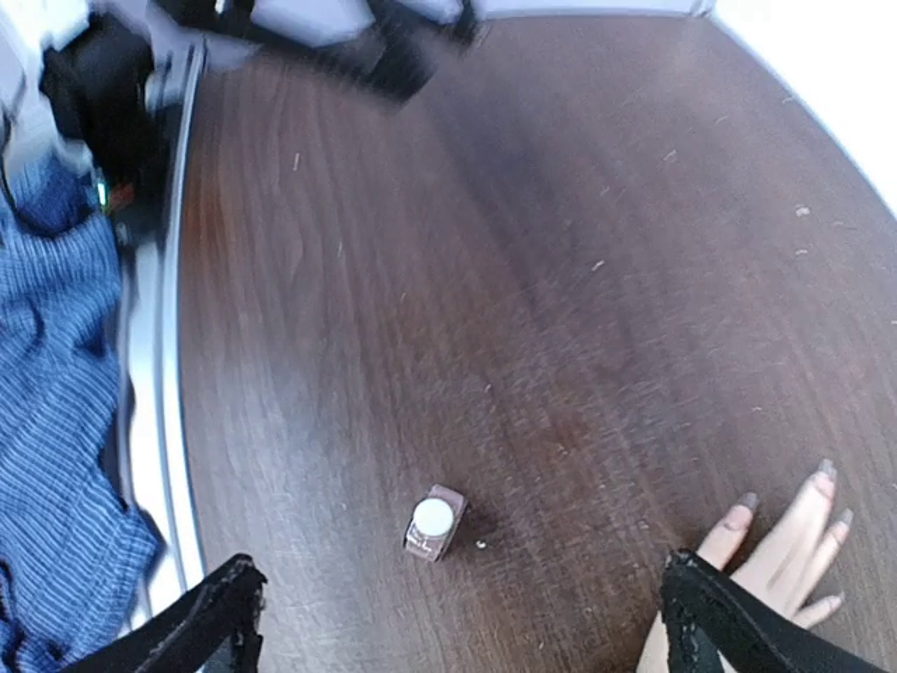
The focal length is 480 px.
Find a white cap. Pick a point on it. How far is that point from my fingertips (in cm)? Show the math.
Where the fingertips would meet: at (462, 588), depth ≈ 9.2 cm
White cap: at (435, 518), depth ≈ 18.0 cm
Forward = object depth - fingertip depth = 18.0 - 9.2 = 8.8 cm
Right of the fingertips ≈ -1.0 cm
Down from the fingertips ≈ 1.9 cm
Total distance = √(forward² + right² + down²) = √(8.8² + (-1.0)² + 1.9²) = 9.1 cm
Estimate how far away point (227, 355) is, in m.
0.279
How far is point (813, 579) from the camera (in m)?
0.200
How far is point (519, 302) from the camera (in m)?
0.299
